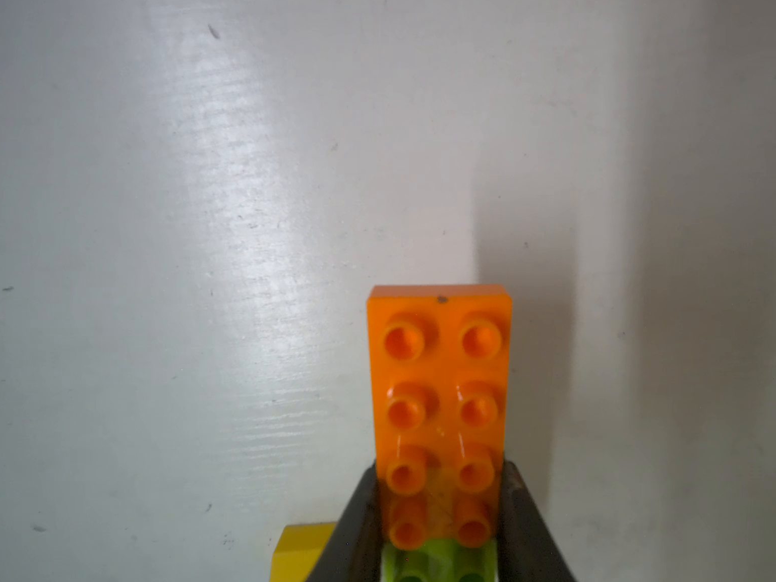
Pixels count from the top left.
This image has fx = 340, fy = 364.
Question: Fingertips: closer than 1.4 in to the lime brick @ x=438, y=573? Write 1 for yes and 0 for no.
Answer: 1

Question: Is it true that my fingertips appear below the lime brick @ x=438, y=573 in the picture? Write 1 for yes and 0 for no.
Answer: 0

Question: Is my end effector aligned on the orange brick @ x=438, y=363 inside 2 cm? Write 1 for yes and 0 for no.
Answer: 0

